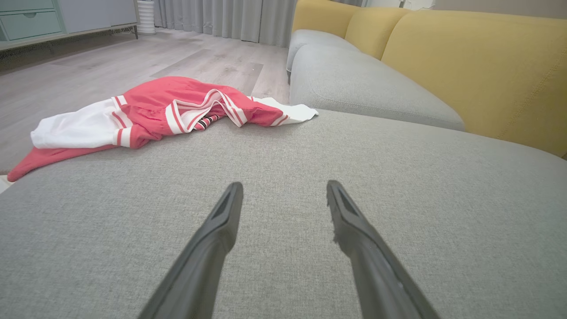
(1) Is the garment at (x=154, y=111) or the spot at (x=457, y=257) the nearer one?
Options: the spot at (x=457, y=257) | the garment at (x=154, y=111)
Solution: the spot at (x=457, y=257)
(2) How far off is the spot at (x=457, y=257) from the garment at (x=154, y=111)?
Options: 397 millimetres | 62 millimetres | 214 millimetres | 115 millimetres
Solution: 397 millimetres
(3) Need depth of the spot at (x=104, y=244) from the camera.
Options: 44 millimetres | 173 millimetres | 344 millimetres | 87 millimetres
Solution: 173 millimetres
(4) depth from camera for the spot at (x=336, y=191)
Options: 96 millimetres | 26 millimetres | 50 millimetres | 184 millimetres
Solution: 96 millimetres
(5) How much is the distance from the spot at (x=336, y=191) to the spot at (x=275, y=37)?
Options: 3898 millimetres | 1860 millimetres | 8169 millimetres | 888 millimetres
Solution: 3898 millimetres
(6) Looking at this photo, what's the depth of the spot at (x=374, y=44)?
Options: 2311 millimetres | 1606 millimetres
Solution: 1606 millimetres
